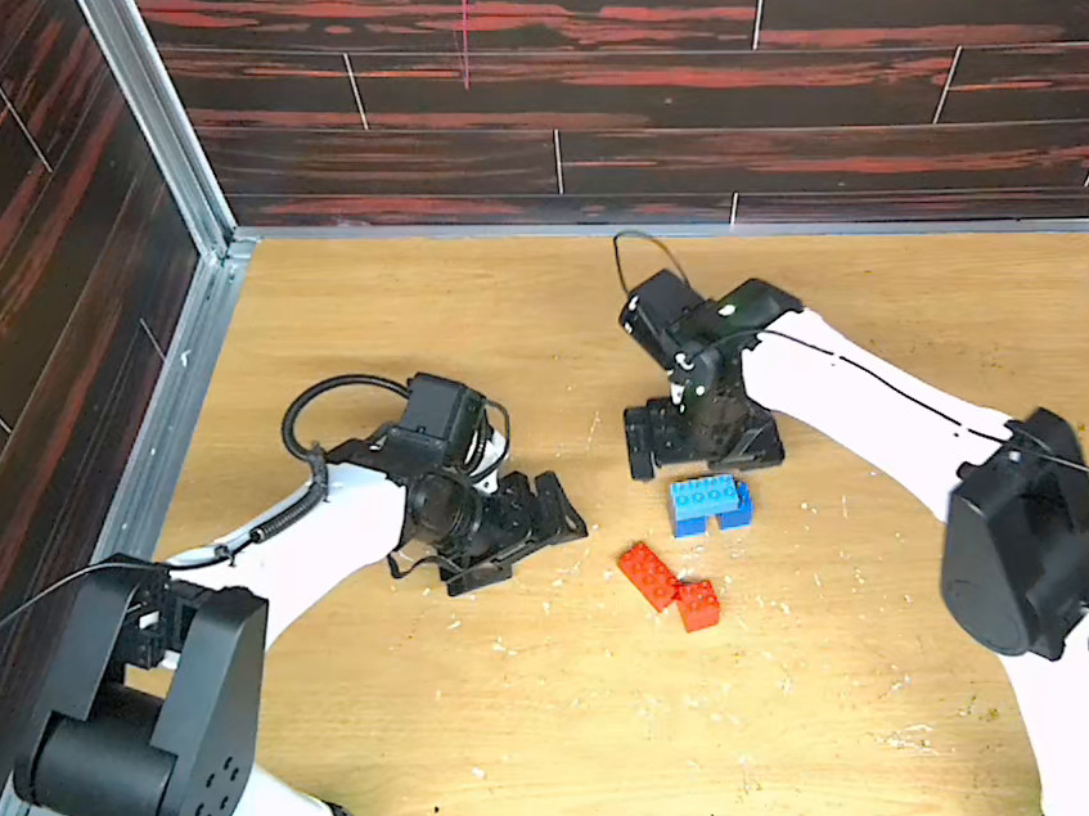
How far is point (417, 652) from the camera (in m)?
0.89
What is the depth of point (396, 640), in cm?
89.6
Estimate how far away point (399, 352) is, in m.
1.10
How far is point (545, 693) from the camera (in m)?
0.86
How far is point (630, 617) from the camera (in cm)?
90.7
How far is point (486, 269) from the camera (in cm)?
118.5
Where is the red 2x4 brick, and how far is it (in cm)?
(653, 581), 91.0 cm
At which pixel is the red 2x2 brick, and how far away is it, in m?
(701, 605), 0.874 m
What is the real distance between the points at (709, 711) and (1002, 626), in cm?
37.5
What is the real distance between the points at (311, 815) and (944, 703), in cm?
55.0
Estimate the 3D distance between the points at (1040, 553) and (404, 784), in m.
0.57
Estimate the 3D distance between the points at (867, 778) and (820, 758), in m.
0.04
